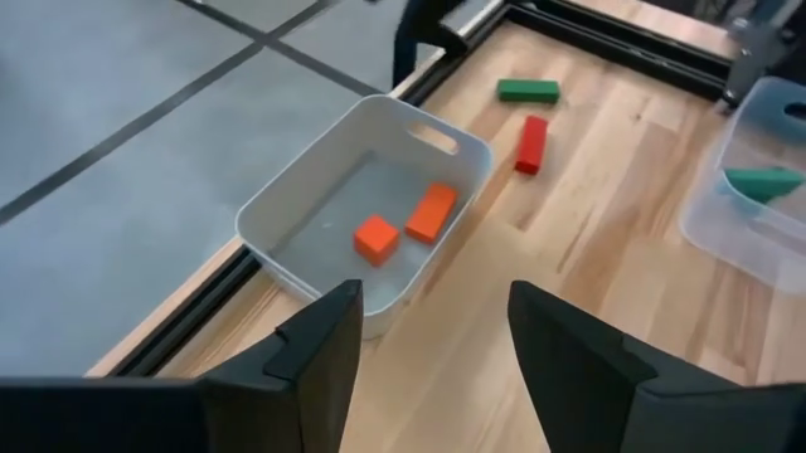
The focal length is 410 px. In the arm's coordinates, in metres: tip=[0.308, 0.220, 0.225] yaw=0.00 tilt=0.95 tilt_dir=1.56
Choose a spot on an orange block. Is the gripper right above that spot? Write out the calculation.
Orange block: at (375, 237)
Spot straight below the gripper: (414, 434)
Offset right in the picture ≈ -0.034 m
Offset up in the picture ≈ 0.154 m
Picture right, in the arm's axes = (cos(yaw), sin(yaw)) = (cos(0.00), sin(0.00)) = (1.000, 0.000)
Picture up, in the arm's axes = (-sin(yaw), cos(yaw)) = (0.000, 1.000)
Move = offset right × picture right + offset up × picture up = -0.034 × (1.000, 0.000) + 0.154 × (0.000, 1.000) = (-0.034, 0.154) m
Goal = tip + move = (0.308, 0.220) + (-0.034, 0.154) = (0.274, 0.374) m
Length of the move = √((-0.034)² + 0.154²) = 0.158 m
Lined up (within 0.02 m)? 0.158 ≥ 0.02, so no
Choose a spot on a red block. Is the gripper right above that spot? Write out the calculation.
Red block: at (535, 126)
Spot straight below the gripper: (414, 434)
Offset right in the picture ≈ 0.143 m
Offset up in the picture ≈ 0.319 m
Picture right, in the arm's axes = (cos(yaw), sin(yaw)) = (cos(0.00), sin(0.00)) = (1.000, 0.000)
Picture up, in the arm's axes = (-sin(yaw), cos(yaw)) = (0.000, 1.000)
Move = offset right × picture right + offset up × picture up = 0.143 × (1.000, 0.000) + 0.319 × (0.000, 1.000) = (0.143, 0.319) m
Goal = tip + move = (0.308, 0.220) + (0.143, 0.319) = (0.451, 0.539) m
Length of the move = √(0.143² + 0.319²) = 0.350 m
Lined up (within 0.02 m)? 0.350 ≥ 0.02, so no
